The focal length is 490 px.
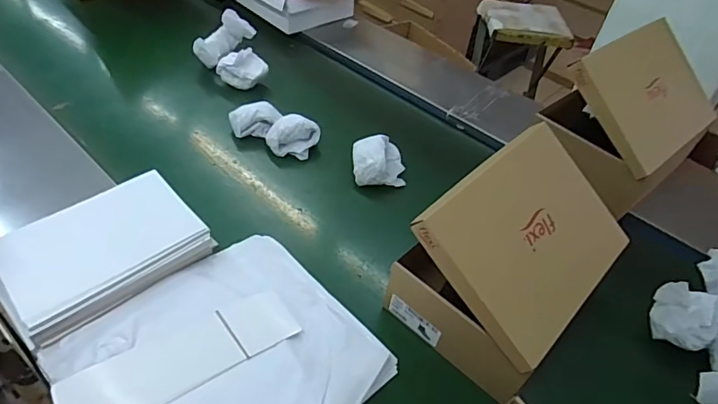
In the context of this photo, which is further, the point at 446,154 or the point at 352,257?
the point at 446,154

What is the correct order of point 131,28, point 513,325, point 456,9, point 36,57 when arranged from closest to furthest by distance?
point 513,325 → point 36,57 → point 131,28 → point 456,9

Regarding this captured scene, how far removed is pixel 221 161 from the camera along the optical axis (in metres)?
1.115

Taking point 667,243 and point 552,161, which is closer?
point 552,161

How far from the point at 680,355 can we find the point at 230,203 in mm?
866

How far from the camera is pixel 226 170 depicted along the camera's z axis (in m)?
1.100

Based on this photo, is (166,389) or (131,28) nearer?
(166,389)

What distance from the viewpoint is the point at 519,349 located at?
2.223ft

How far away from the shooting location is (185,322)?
76.5cm

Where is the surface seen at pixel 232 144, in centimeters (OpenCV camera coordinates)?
(-30.2, -13.8, 116.1)

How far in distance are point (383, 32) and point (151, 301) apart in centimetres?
130.3

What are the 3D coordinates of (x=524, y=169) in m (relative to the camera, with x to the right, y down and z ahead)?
(0.259, -0.050, 0.781)

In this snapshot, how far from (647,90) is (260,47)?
3.346 feet

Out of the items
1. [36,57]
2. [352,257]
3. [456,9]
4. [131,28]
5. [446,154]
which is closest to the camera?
[352,257]

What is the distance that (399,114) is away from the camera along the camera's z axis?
112.5 centimetres

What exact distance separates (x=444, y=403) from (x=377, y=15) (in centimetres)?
229.5

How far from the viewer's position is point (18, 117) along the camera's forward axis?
123.1 cm

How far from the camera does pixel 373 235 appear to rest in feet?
3.318

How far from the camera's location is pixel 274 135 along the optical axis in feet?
3.654

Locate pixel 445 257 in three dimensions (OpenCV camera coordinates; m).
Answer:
(0.121, 0.079, 0.691)

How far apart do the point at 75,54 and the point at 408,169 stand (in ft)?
3.534

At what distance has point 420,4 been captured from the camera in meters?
2.406

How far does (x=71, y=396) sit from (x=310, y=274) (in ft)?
1.364
